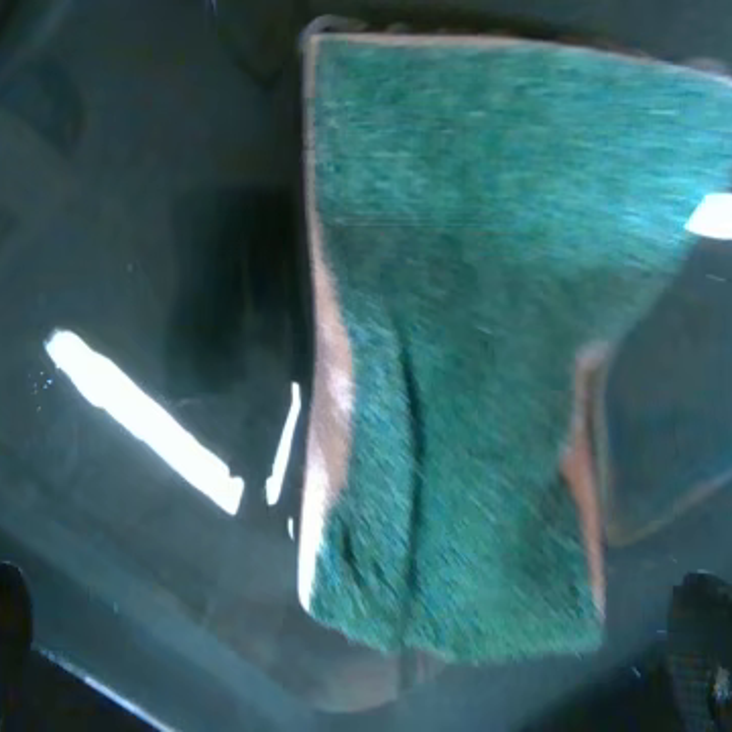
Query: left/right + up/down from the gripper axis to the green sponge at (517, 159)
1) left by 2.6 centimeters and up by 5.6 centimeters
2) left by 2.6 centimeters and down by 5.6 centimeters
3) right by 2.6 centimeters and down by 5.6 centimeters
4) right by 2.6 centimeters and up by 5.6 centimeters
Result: 4) right by 2.6 centimeters and up by 5.6 centimeters
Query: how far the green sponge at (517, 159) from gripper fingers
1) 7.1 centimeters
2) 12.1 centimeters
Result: 1) 7.1 centimeters
